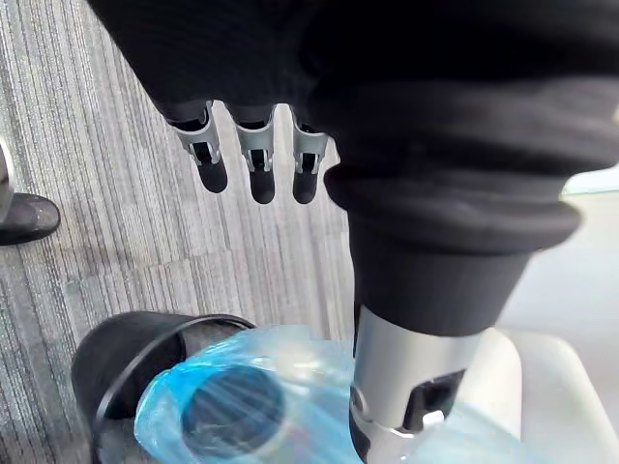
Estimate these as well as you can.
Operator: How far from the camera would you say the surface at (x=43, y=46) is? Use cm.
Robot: 40
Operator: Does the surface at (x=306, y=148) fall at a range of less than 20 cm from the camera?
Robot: Yes.
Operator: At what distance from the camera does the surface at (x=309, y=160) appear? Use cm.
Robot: 14
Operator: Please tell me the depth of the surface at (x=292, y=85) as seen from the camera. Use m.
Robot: 0.06
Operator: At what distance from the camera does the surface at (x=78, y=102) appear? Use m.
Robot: 0.43
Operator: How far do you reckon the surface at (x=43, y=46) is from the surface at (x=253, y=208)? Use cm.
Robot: 40
